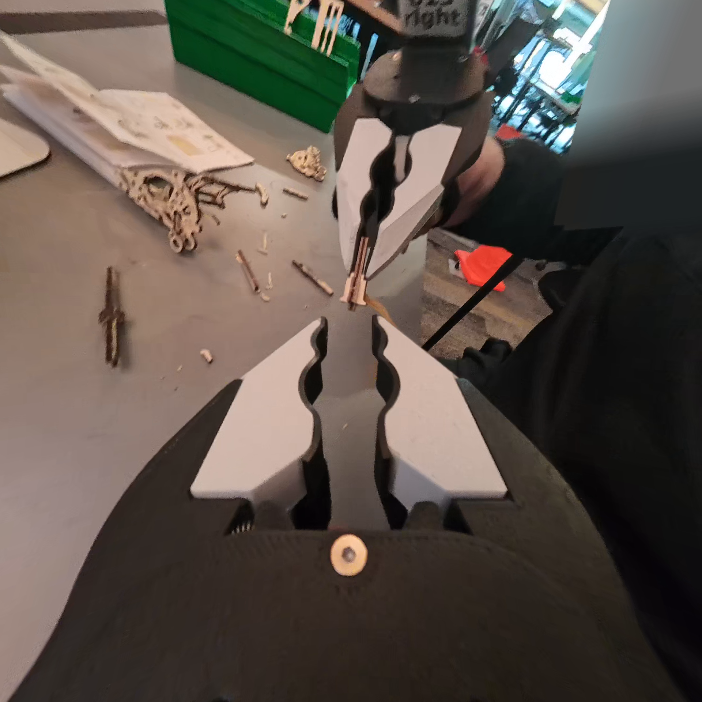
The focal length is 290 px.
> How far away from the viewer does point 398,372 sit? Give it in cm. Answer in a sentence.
Point 398,372 appears at a camera distance of 9.6 centimeters.
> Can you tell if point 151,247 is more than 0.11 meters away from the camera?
yes
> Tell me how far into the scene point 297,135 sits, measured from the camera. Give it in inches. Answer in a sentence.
The z-distance from the camera to point 297,135 is 19.2 inches.
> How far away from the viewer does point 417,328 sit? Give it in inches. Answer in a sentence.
The z-distance from the camera to point 417,328 is 12.9 inches.
